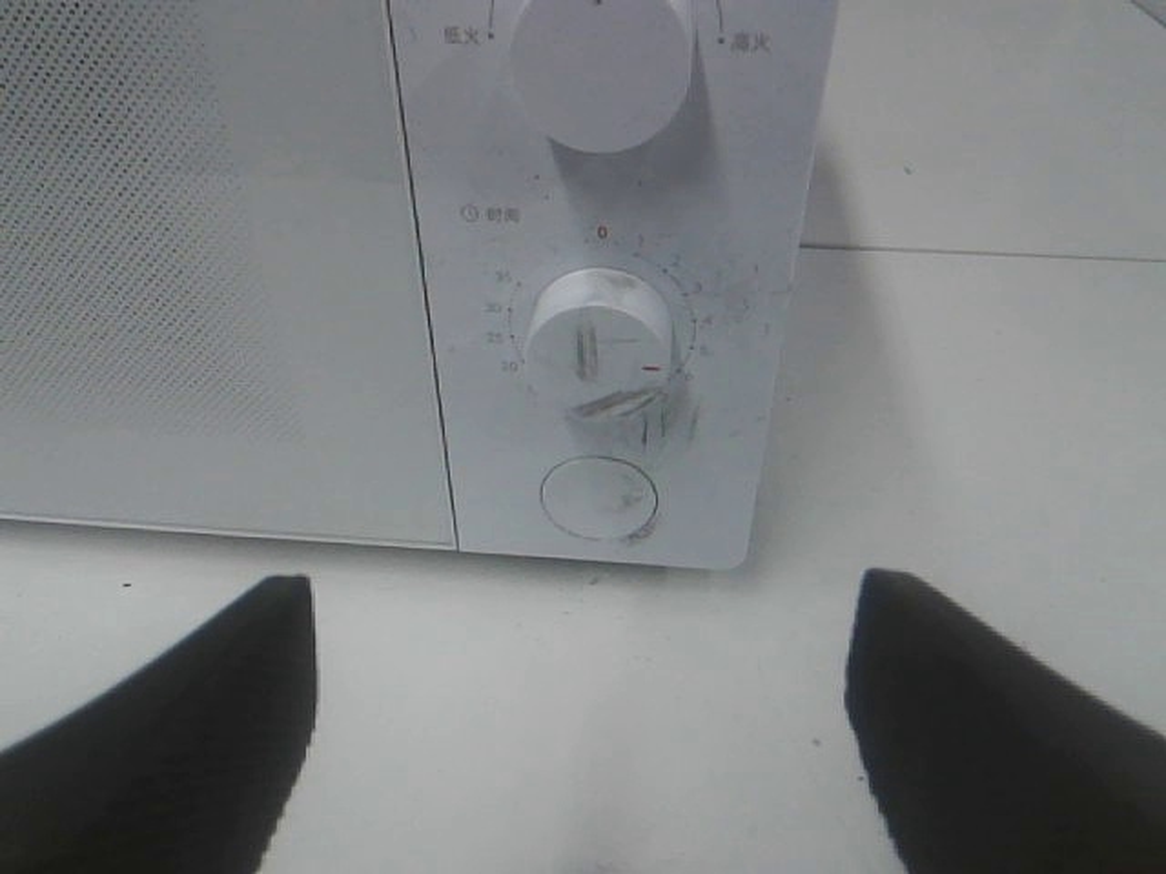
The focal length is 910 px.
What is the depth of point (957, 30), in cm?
79.8
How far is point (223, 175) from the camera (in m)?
0.222
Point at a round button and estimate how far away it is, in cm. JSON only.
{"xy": [600, 497], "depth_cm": 27.6}
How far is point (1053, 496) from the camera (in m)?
0.348
